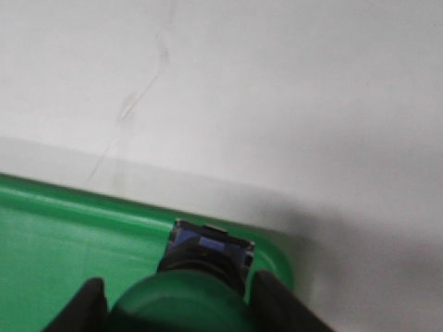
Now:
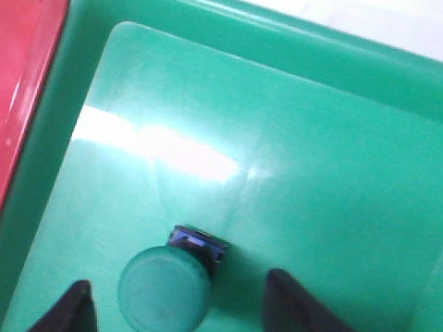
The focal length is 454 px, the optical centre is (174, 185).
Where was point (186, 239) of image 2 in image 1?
out of view
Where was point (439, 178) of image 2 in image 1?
hidden
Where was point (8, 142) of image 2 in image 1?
out of view
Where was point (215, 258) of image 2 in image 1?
out of view
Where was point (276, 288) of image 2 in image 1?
on the gripper
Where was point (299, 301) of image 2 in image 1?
on the gripper
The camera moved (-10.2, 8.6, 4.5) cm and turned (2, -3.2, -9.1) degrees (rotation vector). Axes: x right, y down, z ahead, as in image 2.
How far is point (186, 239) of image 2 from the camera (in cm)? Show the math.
In image 1: out of view, so can't triangulate
Estimated depth: about 23.9 cm
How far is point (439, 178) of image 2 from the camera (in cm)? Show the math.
In image 1: hidden, so can't triangulate
Estimated depth: about 23.4 cm
